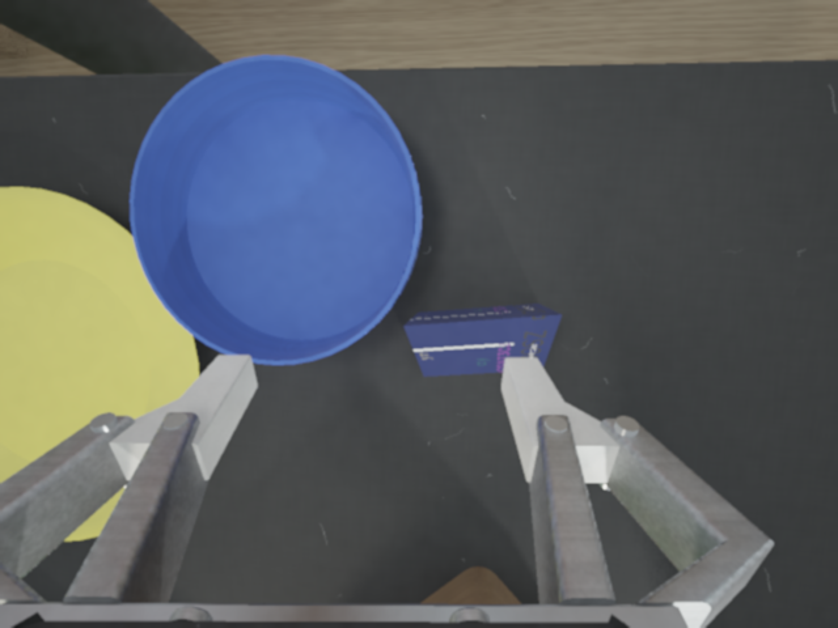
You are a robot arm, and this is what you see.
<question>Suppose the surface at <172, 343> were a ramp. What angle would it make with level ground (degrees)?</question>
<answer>20</answer>
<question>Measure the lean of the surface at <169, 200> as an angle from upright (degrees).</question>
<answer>12</answer>
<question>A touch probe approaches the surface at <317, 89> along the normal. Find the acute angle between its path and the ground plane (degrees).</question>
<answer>12</answer>
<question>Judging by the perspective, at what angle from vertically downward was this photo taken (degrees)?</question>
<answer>9</answer>
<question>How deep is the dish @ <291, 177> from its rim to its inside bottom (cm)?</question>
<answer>2.5</answer>
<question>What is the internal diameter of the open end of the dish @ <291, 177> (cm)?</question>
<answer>10.7</answer>
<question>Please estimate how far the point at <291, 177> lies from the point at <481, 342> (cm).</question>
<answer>10.4</answer>
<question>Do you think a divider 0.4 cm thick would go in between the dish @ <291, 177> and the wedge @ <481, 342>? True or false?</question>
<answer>True</answer>
